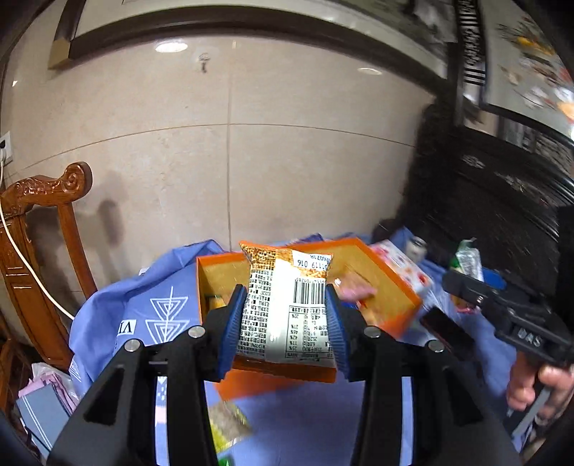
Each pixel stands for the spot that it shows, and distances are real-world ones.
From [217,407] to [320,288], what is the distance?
0.868 feet

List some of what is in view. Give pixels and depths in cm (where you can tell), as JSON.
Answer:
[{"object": "orange-and-white snack packet", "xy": [287, 308], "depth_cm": 10.8}, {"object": "dark phone", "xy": [445, 332], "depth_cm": 35.7}, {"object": "open orange box", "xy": [391, 283], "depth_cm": 37.3}, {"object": "carved wooden chair", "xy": [12, 255]}, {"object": "blue patterned cloth", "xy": [136, 305], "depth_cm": 37.5}, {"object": "yellow-green snack", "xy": [226, 427]}]

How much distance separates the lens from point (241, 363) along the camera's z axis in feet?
0.30

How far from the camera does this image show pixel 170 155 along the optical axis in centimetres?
38.0

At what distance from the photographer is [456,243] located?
1.586ft

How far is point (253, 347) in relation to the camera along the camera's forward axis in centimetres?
9.6

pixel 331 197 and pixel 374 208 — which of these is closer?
pixel 331 197

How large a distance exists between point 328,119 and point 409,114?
276mm

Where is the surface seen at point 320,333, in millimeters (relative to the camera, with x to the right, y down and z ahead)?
(18, 49, 102)

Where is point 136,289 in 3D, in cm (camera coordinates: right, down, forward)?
(-31.6, 11.3, 38.9)

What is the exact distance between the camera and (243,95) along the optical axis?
36.5 cm

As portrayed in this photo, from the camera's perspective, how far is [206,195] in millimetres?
450

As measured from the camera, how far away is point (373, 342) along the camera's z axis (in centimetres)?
6.8

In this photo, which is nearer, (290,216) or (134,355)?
(134,355)

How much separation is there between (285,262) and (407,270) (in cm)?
40.3

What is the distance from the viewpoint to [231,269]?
394mm

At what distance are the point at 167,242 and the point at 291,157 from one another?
1.139ft

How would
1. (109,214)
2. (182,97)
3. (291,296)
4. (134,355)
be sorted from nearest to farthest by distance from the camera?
1. (134,355)
2. (291,296)
3. (182,97)
4. (109,214)
